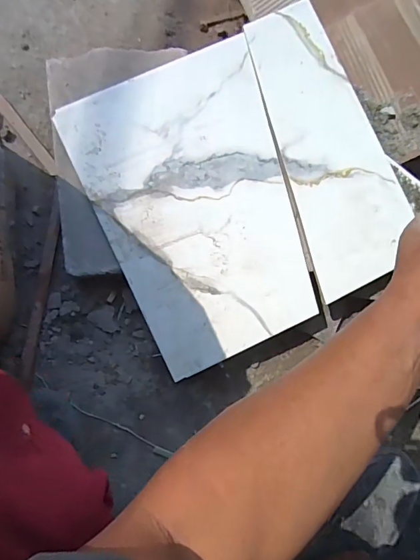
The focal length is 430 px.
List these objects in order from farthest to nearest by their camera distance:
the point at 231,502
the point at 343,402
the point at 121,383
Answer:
the point at 121,383 → the point at 343,402 → the point at 231,502

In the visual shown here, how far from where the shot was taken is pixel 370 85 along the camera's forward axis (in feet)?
2.089

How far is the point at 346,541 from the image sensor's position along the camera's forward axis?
55.9 centimetres

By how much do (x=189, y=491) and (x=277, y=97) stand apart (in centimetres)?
51.8

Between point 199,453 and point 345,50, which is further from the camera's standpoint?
point 345,50

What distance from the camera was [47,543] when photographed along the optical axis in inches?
8.28

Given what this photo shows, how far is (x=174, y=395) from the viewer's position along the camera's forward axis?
0.627m

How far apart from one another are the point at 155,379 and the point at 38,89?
1.510 ft

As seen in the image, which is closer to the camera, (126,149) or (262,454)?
(262,454)

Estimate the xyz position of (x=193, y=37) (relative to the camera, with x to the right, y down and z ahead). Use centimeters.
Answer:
(-2.6, -38.1, 67.4)

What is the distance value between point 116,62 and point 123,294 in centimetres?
32.4

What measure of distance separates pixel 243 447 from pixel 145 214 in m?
0.380

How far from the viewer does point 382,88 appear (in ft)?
2.068

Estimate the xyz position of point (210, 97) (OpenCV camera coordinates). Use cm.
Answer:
(0.0, -24.8, 58.3)

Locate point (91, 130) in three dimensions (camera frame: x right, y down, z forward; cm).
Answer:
(-15.7, -19.8, 56.6)

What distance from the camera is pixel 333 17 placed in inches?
25.50

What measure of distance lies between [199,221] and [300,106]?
0.214 metres

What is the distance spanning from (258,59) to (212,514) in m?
0.561

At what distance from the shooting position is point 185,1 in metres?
0.677

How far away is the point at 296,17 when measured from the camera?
0.601m

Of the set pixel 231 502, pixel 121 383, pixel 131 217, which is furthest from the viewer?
pixel 121 383

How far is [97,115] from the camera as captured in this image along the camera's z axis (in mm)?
568

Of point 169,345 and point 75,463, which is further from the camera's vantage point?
point 169,345
